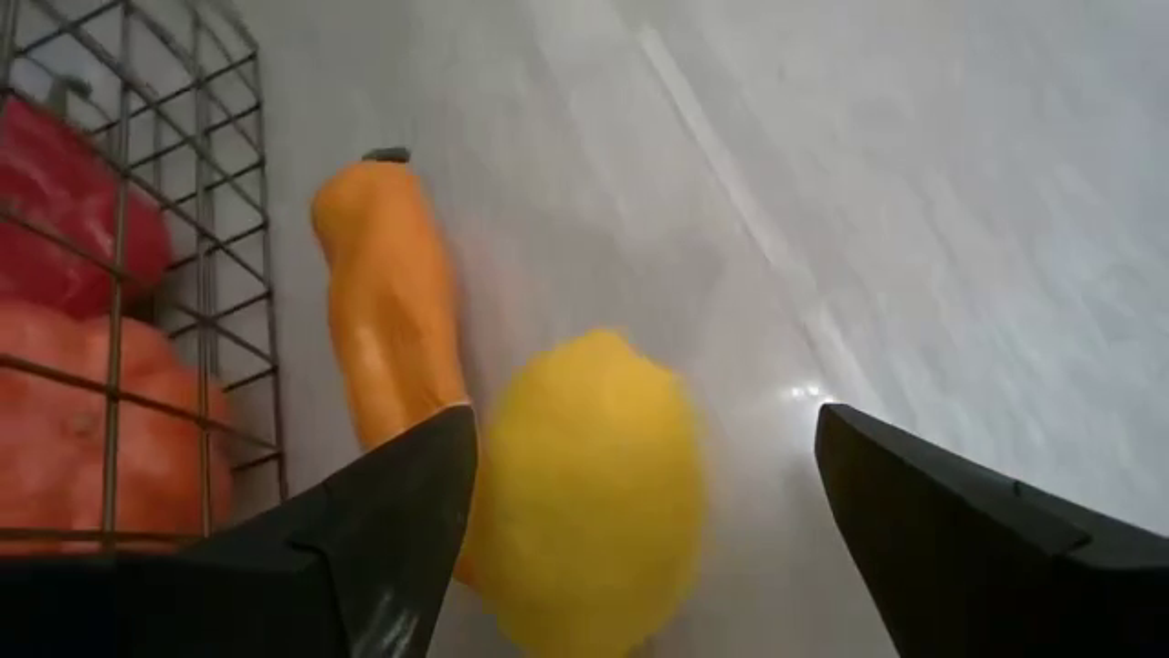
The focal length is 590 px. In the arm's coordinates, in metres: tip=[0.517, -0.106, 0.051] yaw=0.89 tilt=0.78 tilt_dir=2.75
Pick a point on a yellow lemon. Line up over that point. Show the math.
Yellow lemon: pixel (585, 485)
Where the gripper would land: (651, 436)
Gap right in the picture ≈ -0.013 m
Gap up in the picture ≈ -0.009 m
Picture right, in the arm's axes = (cos(yaw), sin(yaw)) = (cos(0.89), sin(0.89)) = (0.629, 0.777)
Picture up, in the arm's axes = (-sin(yaw), cos(yaw)) = (-0.777, 0.629)
Move = gap right · picture right + gap up · picture up = -0.013 · (0.629, 0.777) + (-0.009) · (-0.777, 0.629) = (-0.001, -0.016) m
Goal = tip + move = (0.517, -0.106) + (-0.001, -0.016) = (0.516, -0.122) m
Length of the move = √((-0.001)² + (-0.016)²) = 0.016 m
Lined up to begin with (within 0.02 m)? 0.016 < 0.02, so yes
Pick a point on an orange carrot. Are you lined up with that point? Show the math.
Orange carrot: pixel (389, 313)
Where the gripper would land: (651, 436)
Gap right in the picture ≈ -0.068 m
Gap up in the picture ≈ 0.036 m
Picture right, in the arm's axes = (cos(yaw), sin(yaw)) = (cos(0.89), sin(0.89)) = (0.629, 0.777)
Picture up, in the arm's axes = (-sin(yaw), cos(yaw)) = (-0.777, 0.629)
Move = gap right · picture right + gap up · picture up = -0.068 · (0.629, 0.777) + 0.036 · (-0.777, 0.629) = (-0.071, -0.030) m
Goal = tip + move = (0.517, -0.106) + (-0.071, -0.030) = (0.446, -0.136) m
Length of the move = √((-0.071)² + (-0.030)²) = 0.077 m
Lined up (within 0.02 m)? 0.077 ≥ 0.02, so no
